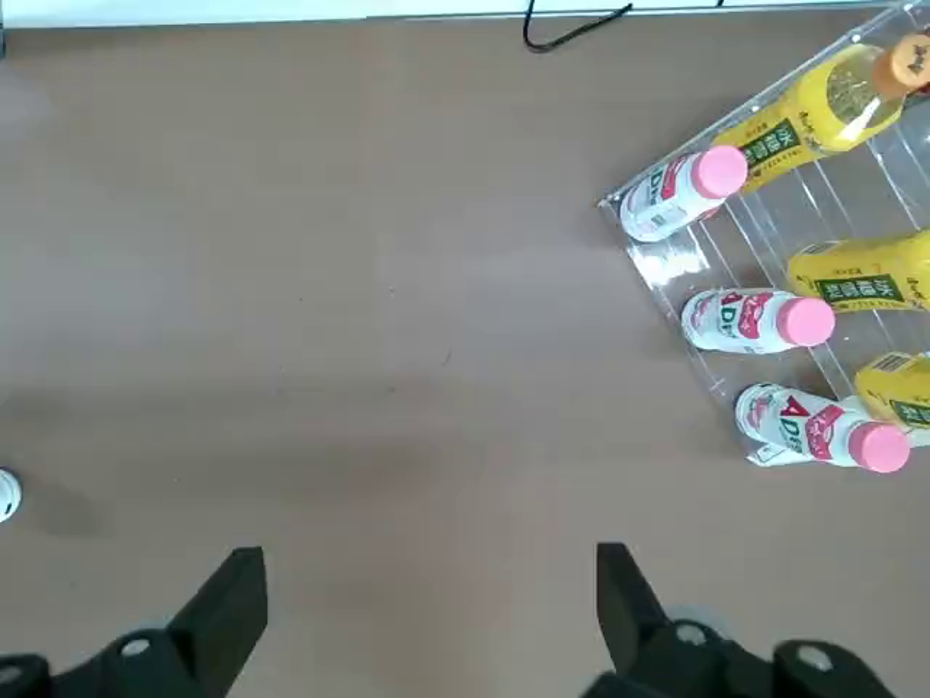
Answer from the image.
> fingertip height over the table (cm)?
49.5
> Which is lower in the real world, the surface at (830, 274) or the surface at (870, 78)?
surface at (830, 274)
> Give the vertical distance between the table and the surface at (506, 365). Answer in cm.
0.0
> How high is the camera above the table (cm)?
64.7
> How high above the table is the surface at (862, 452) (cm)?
20.0
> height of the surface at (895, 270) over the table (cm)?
24.1
